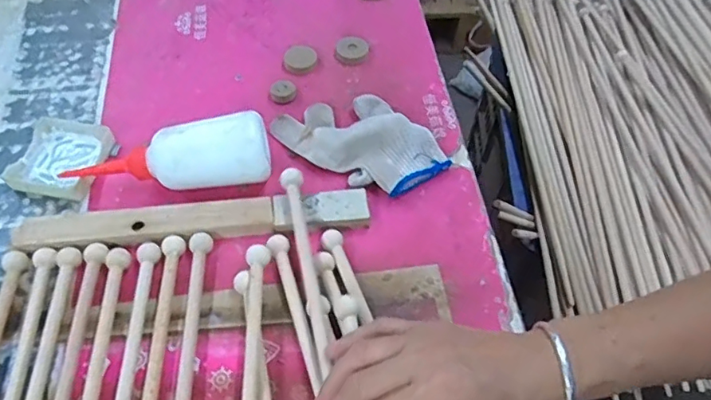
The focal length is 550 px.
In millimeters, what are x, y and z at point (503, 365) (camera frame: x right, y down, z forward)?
(91, 102, 338)

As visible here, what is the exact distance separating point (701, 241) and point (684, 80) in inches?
11.43

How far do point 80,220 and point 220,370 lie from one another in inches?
6.92

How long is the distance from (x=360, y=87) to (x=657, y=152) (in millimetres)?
481

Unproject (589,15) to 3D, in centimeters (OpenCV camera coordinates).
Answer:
(41.4, -32.6, 97.0)

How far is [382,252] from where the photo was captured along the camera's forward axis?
1.541ft

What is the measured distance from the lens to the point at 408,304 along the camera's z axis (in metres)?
0.439

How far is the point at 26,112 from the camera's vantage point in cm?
54.6

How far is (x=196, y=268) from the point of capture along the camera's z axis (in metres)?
0.443

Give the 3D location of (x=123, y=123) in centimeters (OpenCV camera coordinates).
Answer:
(-23.0, -7.6, 54.2)

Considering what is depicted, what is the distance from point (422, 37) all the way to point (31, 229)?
436 mm

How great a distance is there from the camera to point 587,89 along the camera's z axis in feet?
2.817

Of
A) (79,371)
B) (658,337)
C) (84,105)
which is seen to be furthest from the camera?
(84,105)

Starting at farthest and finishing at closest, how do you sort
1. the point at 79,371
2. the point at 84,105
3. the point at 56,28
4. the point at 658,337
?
the point at 56,28 → the point at 84,105 → the point at 79,371 → the point at 658,337

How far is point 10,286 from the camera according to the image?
17.23 inches

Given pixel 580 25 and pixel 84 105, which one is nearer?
pixel 84 105

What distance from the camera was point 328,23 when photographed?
0.627 meters

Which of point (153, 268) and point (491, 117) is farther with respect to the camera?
point (491, 117)

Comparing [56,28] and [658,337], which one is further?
[56,28]

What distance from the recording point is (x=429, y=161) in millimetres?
503

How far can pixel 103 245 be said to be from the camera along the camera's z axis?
0.451 m

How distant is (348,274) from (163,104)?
0.273 m

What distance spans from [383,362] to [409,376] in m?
0.019
